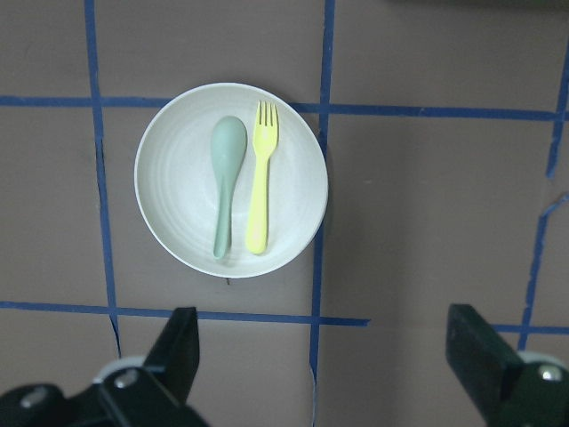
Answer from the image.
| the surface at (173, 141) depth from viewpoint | 16.9 in |
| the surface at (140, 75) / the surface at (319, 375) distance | 15.3 in |
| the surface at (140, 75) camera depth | 16.6 in |
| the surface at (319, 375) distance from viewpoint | 19.5 in |
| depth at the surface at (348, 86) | 16.4 in |
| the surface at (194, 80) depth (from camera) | 16.6 in |
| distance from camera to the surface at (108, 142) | 17.3 in |
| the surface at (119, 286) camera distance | 18.8 in |
